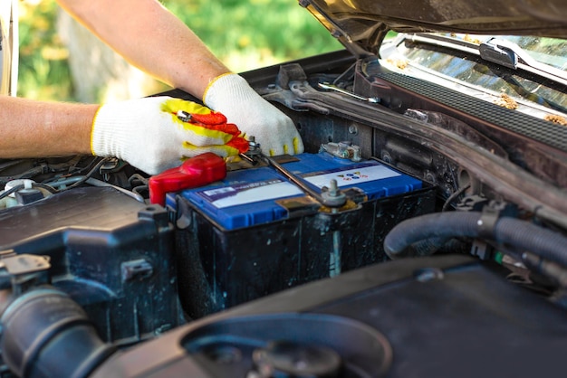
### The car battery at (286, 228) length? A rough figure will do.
26 centimeters

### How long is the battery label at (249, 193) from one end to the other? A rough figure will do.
10 centimeters

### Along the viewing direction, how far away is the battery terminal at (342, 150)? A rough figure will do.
112 centimeters

